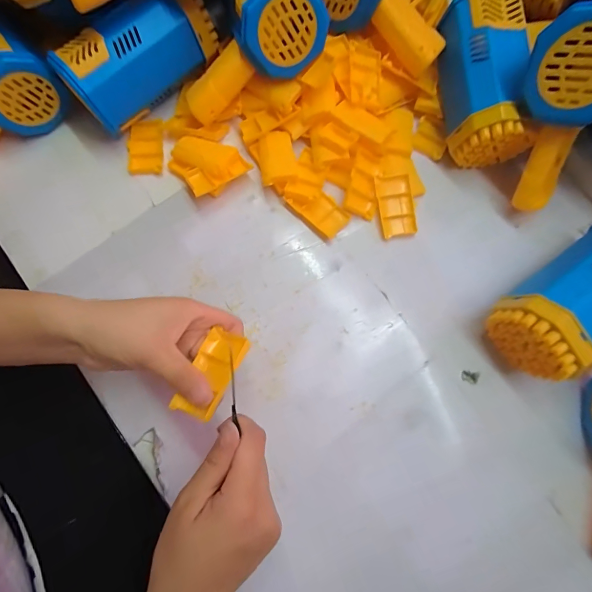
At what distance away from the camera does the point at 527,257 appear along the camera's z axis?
342mm

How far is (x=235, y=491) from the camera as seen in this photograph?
0.662 feet

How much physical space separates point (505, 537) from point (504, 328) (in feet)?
0.581

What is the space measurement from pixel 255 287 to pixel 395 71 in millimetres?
271

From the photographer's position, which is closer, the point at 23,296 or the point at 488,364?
the point at 23,296

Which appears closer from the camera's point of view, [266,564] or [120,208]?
[266,564]

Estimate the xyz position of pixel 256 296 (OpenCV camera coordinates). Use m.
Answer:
(-0.039, 0.001, 0.335)

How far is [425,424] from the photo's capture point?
11.83 inches

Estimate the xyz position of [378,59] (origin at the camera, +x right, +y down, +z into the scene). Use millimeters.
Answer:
(88, -250, 355)

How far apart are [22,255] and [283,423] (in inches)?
12.28

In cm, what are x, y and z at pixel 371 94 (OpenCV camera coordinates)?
(7.9, -20.8, 34.7)

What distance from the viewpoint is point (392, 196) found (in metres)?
0.348

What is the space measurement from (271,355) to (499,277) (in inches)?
9.45

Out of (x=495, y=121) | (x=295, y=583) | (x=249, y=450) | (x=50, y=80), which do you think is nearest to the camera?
(x=249, y=450)

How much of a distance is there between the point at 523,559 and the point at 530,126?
1.229 feet

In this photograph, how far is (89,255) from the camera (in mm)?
342

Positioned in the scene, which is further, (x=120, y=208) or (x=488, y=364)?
(x=120, y=208)

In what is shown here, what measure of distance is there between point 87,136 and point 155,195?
0.370ft

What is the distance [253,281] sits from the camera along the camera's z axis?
33.8 centimetres

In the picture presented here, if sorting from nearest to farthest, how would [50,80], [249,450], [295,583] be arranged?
[249,450]
[295,583]
[50,80]

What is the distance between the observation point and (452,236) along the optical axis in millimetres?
348

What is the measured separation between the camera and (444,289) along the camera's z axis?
33.4 cm

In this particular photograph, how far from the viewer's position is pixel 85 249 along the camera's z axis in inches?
13.66
